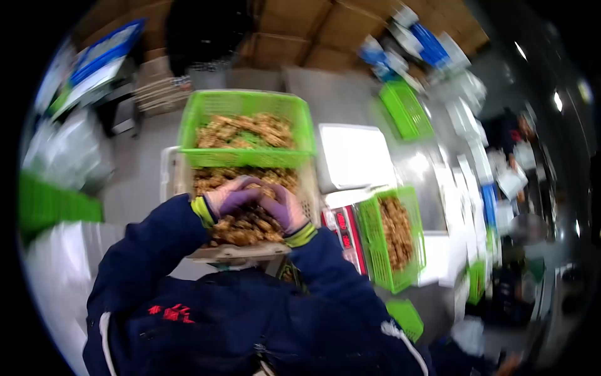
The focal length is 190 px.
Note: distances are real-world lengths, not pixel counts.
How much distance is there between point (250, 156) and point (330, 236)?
0.305 m

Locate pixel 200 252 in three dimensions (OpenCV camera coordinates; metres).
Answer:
(-0.265, 0.123, 0.389)

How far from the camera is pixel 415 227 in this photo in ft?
2.206

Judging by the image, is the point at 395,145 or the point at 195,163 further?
the point at 395,145

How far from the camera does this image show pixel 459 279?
1023mm

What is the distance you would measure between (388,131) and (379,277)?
0.777 metres

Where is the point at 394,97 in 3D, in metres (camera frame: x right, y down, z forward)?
(0.458, -0.570, 0.879)

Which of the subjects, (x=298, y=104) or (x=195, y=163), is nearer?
(x=195, y=163)

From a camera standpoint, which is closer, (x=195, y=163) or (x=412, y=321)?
(x=195, y=163)

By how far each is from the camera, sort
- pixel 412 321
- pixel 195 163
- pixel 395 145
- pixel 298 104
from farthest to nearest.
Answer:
pixel 395 145, pixel 412 321, pixel 298 104, pixel 195 163

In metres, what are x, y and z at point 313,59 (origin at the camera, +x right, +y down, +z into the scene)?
(0.012, -1.434, 1.573)

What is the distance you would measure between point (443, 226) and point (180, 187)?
131.4cm

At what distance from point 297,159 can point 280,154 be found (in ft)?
0.175

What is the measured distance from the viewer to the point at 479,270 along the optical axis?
1023mm

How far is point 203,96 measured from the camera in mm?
454

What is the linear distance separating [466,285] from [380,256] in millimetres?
1118

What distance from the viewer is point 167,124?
3.684 ft

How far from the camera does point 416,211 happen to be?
66.4 centimetres

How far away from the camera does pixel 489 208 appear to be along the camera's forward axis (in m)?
1.289

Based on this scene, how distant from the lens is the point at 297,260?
38.0 cm

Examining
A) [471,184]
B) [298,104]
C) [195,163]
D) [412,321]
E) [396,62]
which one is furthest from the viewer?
[396,62]

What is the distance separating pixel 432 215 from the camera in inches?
39.15

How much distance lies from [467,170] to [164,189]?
2.057 m
